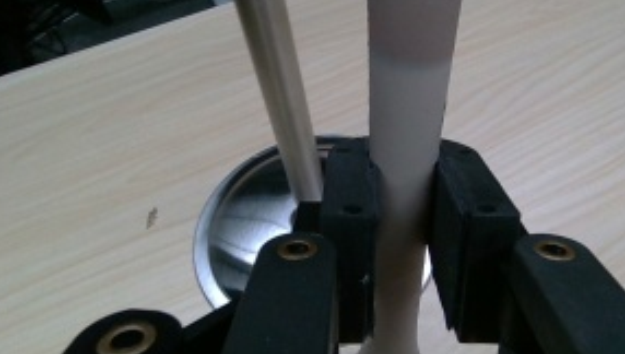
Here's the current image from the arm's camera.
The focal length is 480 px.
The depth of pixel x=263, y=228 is 292 mm.
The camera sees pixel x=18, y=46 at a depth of 1524 mm.
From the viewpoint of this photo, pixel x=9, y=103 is 416 mm away.
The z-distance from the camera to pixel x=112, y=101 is 399 mm.
